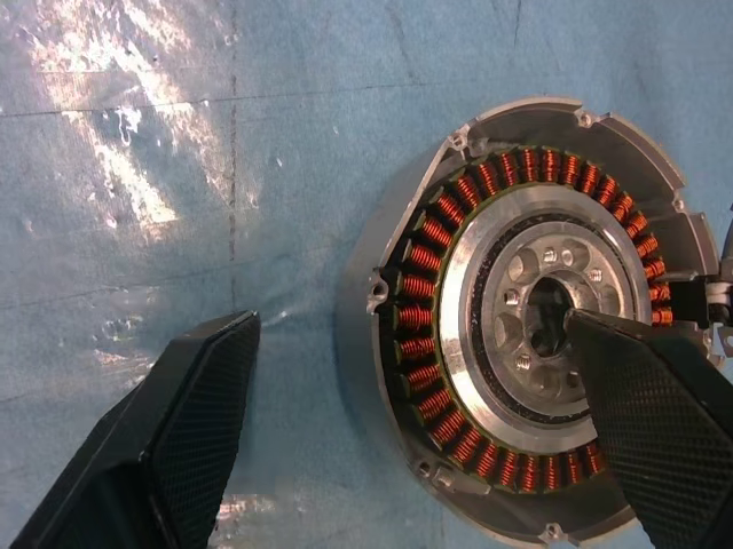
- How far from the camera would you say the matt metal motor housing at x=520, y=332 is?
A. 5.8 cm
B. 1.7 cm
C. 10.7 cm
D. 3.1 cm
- C.
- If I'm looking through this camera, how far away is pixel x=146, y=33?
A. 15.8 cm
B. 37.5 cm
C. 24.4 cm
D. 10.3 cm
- D.
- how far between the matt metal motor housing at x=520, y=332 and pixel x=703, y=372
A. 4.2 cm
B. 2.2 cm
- A.
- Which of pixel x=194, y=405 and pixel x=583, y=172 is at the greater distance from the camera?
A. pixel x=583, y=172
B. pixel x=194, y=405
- A.
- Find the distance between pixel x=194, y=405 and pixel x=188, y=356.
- 0.9 cm
